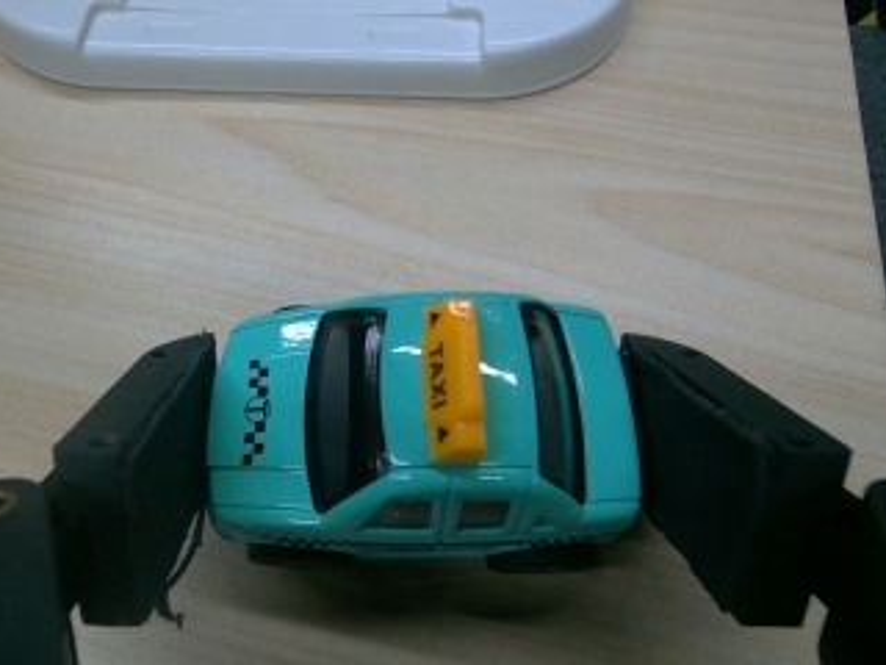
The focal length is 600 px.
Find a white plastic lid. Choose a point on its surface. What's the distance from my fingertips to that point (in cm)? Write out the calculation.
Where the fingertips would meet: pixel (412, 367), depth ~ 11.2 cm
White plastic lid: pixel (328, 48), depth ~ 13.8 cm
Ahead = object depth - fingertip depth = 13.8 - 11.2 = 2.6 cm
Right of the fingertips ~ -1.7 cm
Down from the fingertips ~ -7.2 cm
Total distance = sqrt(ahead**2 + right**2 + down**2) = sqrt(2.6**2 + (-1.7)**2 + (-7.2)**2) = 7.8 cm
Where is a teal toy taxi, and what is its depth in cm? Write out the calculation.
Position in the image: (425, 422)
Opposite edges: (209, 432), (632, 432)
Size in pixels = 632 - 209 = 423 px
True size ~ 5.7 cm
Distance = focal length * true size / size in pixels = 600 * 5.7 / 423 = 8.1 cm
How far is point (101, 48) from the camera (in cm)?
14.1
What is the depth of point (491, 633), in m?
0.094
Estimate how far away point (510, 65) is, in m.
0.135
